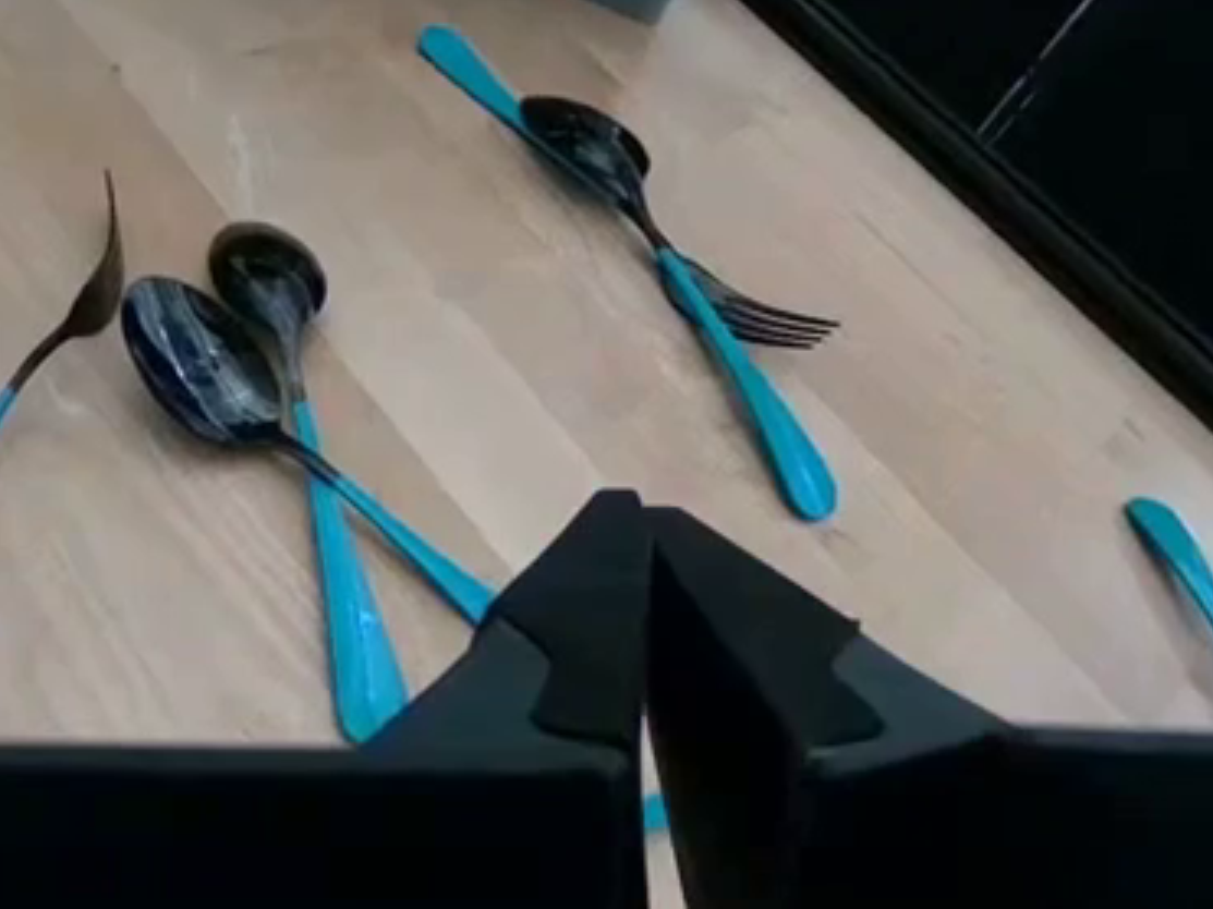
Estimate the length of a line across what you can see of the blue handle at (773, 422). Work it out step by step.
True size ≈ 10.5 cm
Edge pixels: (686, 262), (824, 515)
Apparent size = √((824 - 686)² + (515 - 262)²) = 288 px
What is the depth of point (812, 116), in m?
0.486
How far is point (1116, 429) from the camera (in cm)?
41.9
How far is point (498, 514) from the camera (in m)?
0.308
